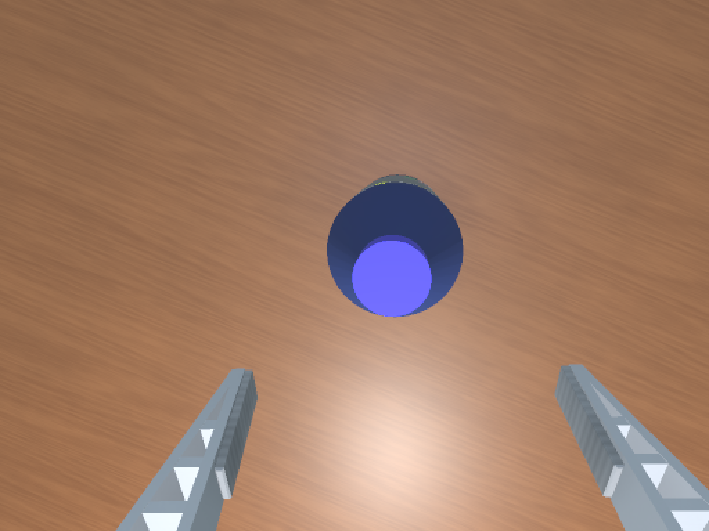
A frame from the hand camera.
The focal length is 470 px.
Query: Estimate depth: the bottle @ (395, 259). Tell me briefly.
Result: Roughly 17.7cm from the viewpoint.
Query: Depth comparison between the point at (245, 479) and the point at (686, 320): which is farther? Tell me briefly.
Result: The point at (245, 479) is more distant.
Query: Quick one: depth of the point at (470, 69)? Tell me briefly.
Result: 31.5cm from the camera.
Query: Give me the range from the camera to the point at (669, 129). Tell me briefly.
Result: Maybe 31.1cm.
